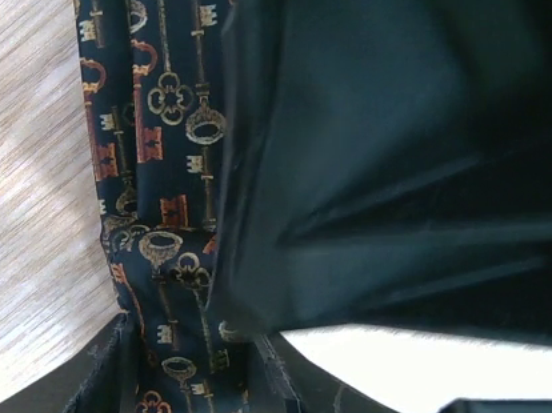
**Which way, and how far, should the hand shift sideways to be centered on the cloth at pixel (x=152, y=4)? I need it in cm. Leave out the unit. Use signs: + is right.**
-0.8

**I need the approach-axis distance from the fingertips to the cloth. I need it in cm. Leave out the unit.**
4.8

